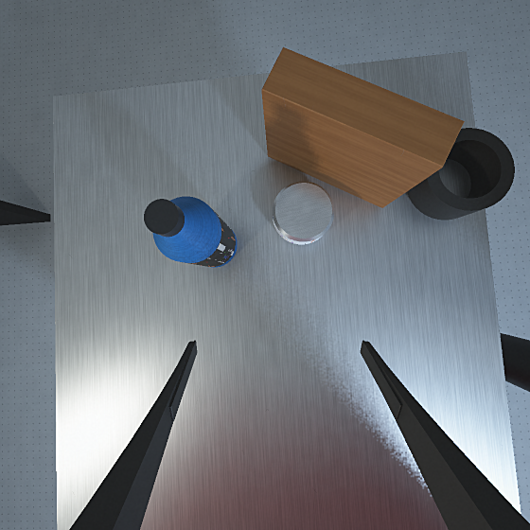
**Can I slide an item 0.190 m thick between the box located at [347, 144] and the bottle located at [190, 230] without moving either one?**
Nope.

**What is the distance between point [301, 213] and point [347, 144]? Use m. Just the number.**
0.100

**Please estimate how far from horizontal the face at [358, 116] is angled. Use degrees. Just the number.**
0

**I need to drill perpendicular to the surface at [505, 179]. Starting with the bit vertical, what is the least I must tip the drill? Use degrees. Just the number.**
1

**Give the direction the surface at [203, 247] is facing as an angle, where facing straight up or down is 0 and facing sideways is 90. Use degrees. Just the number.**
58

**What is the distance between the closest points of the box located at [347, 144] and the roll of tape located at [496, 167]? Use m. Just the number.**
0.014

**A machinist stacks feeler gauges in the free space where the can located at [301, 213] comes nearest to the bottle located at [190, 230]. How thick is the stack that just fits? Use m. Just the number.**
0.060

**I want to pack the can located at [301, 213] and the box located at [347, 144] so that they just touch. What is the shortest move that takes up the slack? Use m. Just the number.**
0.020

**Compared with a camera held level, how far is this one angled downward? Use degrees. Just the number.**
85

